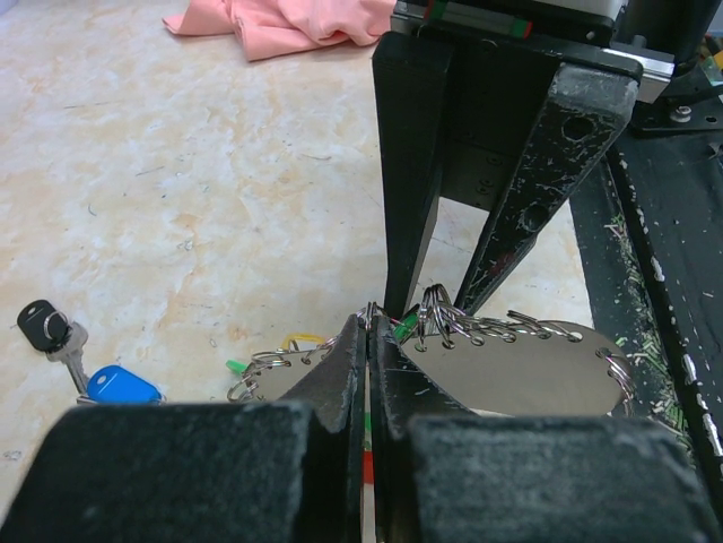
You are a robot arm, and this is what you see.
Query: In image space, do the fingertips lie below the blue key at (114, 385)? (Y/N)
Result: N
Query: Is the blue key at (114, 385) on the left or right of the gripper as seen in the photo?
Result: Left
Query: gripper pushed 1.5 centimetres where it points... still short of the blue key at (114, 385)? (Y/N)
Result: Y
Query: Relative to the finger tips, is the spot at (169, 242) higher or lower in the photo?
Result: Higher
